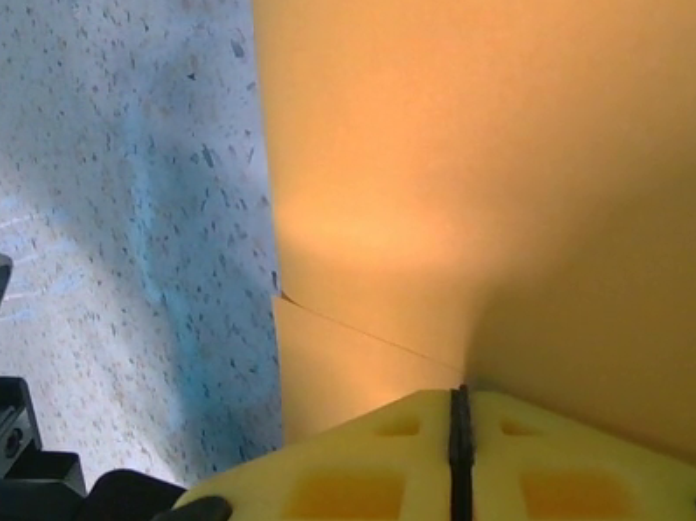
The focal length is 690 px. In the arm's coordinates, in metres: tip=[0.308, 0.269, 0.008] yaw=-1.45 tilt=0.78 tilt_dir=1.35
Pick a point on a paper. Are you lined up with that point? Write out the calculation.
Paper: pixel (625, 60)
Spot straight below the gripper: (476, 416)
Gap right in the picture ≈ 0.021 m
Gap up in the picture ≈ 0.050 m
Picture right, in the arm's axes = (cos(yaw), sin(yaw)) = (cos(-1.45), sin(-1.45)) = (0.121, -0.993)
Picture up, in the arm's axes = (-sin(yaw), cos(yaw)) = (0.993, 0.121)
Move = gap right × picture right + gap up × picture up = 0.021 × (0.121, -0.993) + 0.050 × (0.993, 0.121) = (0.052, -0.015) m
Goal = tip + move = (0.308, 0.269) + (0.052, -0.015) = (0.360, 0.254) m
Distance to move = √(0.052² + (-0.015)²) = 0.054 m
Lined up (within 0.02 m)? 0.054 ≥ 0.02, so no
